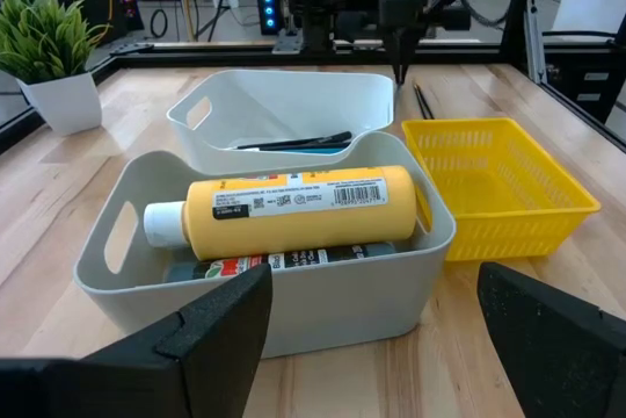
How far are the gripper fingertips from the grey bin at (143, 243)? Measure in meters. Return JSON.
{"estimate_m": 0.186}

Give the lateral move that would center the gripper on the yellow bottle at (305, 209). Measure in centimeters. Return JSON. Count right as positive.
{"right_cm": -3.2}

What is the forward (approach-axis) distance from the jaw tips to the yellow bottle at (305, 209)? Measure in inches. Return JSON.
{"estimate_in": 4.4}

